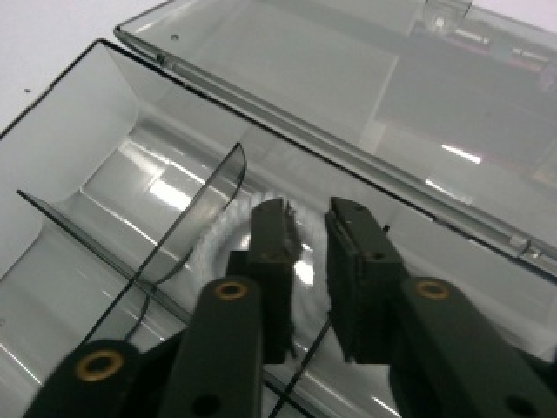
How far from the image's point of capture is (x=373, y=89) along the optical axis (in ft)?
0.563

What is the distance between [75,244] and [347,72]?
0.464 feet

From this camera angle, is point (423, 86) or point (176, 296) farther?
point (423, 86)

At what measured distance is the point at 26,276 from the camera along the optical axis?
15.1 centimetres

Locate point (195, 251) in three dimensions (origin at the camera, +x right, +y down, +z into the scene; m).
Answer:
(-0.031, 0.016, 0.143)

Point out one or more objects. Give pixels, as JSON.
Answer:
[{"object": "small white fuzzy ring", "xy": [225, 239]}]

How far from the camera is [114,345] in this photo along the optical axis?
0.188 feet

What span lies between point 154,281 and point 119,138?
0.237ft

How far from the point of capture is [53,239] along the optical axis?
0.156m

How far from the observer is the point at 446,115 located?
0.163m

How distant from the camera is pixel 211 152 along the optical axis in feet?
0.537

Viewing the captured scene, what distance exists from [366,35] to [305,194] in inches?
3.66

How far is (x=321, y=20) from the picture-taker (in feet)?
0.626

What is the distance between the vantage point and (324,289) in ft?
0.404

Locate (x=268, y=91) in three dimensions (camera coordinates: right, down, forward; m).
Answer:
(-0.004, -0.055, 0.176)

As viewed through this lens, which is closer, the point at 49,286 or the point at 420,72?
the point at 49,286

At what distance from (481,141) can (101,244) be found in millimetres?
162

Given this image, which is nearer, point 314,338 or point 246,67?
point 314,338
